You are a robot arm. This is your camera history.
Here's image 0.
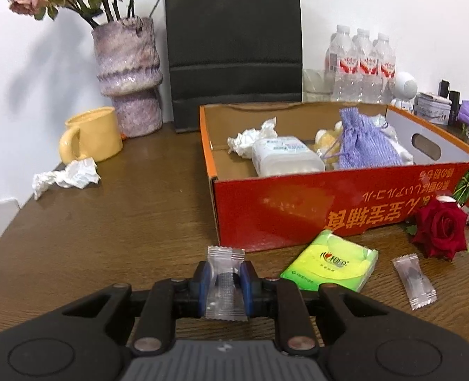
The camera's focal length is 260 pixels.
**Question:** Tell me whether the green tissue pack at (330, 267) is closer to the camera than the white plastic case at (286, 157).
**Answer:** yep

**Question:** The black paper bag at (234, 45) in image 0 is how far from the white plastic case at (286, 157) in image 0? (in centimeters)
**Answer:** 29.2 cm

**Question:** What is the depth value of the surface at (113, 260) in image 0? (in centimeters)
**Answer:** 20.8 cm

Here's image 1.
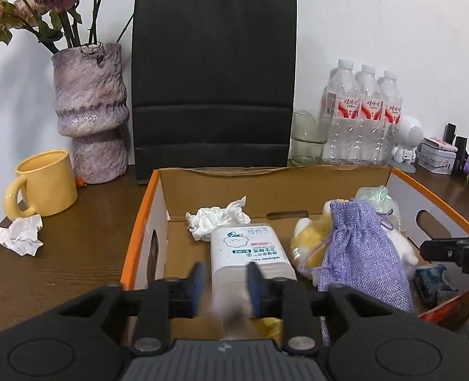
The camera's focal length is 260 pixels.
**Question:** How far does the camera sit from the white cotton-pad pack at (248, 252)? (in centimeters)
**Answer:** 20.7 cm

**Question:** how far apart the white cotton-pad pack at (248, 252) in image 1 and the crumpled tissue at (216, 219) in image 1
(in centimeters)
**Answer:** 6.0 cm

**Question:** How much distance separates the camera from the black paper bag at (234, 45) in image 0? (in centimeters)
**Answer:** 43.2 cm

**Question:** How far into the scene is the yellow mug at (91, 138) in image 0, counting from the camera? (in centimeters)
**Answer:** 37.8 cm

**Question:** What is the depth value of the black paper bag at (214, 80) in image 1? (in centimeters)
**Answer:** 37.3 cm

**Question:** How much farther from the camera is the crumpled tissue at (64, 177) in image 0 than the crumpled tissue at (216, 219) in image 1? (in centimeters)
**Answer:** 6.7 cm

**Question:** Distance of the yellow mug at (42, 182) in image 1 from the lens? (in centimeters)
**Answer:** 29.7 cm

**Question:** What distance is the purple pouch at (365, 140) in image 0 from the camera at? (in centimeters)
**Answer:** 26.4 cm

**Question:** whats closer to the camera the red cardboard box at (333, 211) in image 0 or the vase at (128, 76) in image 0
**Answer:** the red cardboard box

